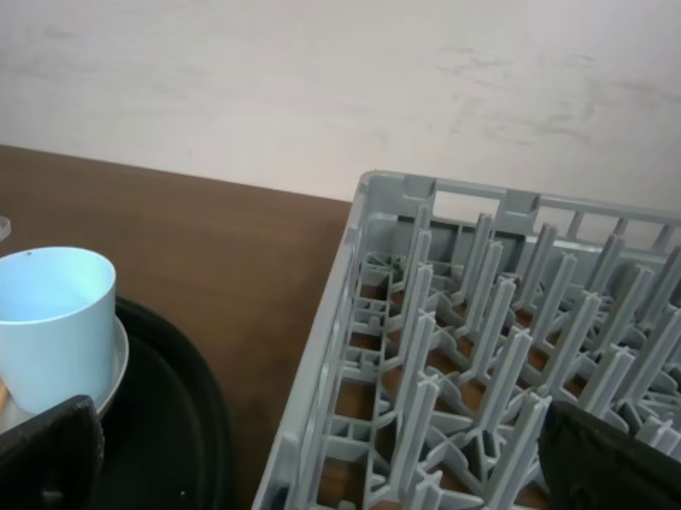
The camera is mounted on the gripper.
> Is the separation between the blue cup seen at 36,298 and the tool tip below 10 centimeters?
No.
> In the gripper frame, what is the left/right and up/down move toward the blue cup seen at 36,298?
18.8 centimeters to the left, 8.2 centimeters down.
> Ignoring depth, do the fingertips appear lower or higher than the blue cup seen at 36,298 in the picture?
Lower.
